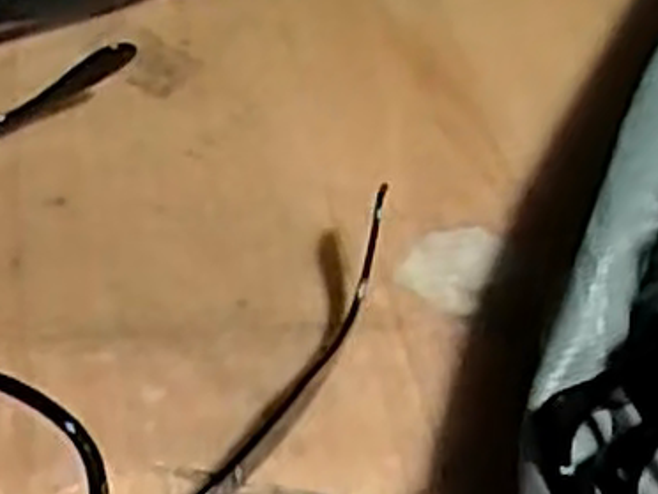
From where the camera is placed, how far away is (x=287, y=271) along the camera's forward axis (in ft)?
1.253

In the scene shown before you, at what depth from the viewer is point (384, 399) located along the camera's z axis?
1.176 ft

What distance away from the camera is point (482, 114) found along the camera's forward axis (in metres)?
0.455

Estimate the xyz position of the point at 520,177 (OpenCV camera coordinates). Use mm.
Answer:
(65, -23, 435)

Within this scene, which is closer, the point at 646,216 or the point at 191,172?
the point at 646,216

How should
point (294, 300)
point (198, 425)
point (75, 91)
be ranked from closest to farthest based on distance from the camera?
point (198, 425) → point (294, 300) → point (75, 91)

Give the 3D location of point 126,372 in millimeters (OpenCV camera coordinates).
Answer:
(-56, 35, 347)

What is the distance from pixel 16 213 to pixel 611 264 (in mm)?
178

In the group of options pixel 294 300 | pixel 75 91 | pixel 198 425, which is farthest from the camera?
pixel 75 91

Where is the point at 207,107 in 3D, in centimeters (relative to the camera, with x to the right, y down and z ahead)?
(-4.1, -4.8, 42.9)

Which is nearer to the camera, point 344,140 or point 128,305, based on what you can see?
point 128,305

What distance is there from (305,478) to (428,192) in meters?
0.121

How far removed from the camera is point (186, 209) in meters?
0.395

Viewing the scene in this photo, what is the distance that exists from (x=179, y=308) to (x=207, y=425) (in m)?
0.040

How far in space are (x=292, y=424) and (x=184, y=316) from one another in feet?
0.154

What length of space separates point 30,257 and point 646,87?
19.6 cm

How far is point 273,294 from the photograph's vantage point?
0.376 metres

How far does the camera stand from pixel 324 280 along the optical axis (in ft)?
1.260

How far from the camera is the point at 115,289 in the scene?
1.209 feet

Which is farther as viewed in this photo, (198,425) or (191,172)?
(191,172)

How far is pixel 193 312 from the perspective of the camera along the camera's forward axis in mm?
365

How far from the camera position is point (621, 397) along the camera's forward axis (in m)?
0.339

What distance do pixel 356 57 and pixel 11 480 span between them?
214 mm
